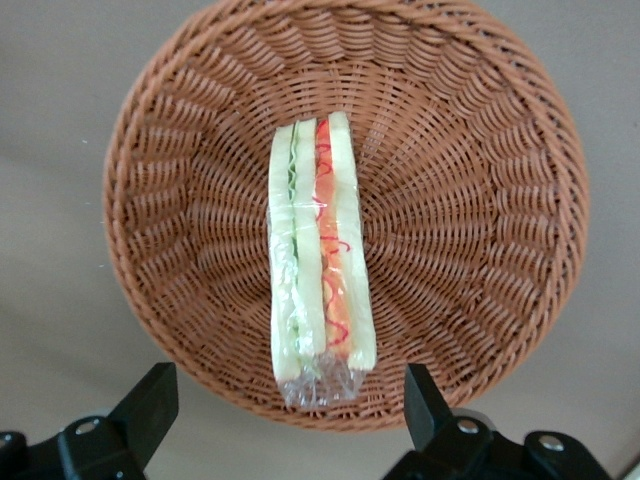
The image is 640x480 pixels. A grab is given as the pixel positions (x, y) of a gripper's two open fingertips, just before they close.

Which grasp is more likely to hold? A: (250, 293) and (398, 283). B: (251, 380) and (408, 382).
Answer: A

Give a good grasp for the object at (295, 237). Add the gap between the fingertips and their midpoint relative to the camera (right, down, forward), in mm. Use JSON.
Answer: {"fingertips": [[243, 278], [401, 280]], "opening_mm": 81, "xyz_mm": [-1, 18, 200]}

